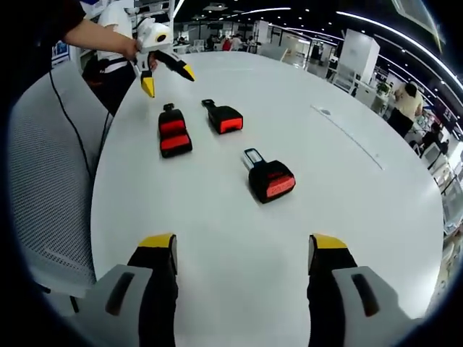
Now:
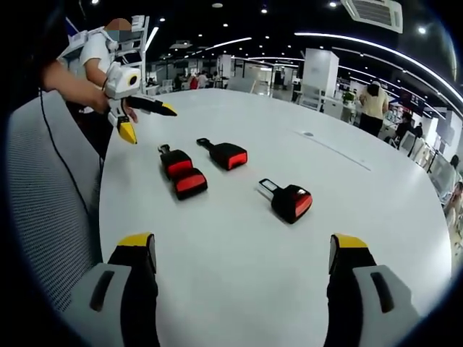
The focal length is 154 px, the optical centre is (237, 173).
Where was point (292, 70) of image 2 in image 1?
[331, 48]
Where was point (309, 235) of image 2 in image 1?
[278, 221]
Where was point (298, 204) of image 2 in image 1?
[273, 184]
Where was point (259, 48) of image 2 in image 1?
[298, 19]
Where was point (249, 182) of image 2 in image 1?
[236, 149]
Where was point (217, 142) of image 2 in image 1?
[221, 104]
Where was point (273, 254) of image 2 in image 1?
[230, 229]
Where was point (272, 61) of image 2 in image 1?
[311, 34]
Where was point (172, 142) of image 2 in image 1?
[180, 101]
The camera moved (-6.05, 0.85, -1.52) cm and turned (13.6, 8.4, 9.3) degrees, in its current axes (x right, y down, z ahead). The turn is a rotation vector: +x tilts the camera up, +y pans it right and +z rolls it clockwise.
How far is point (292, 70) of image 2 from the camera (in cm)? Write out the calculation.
Same point in image 1: (331, 48)
Lens distortion: too large to triangulate
Estimated depth ≈ 475.6 cm
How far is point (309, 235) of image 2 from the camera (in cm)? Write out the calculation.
Same point in image 1: (278, 221)
Lens distortion: too large to triangulate
Estimated depth ≈ 18.2 cm
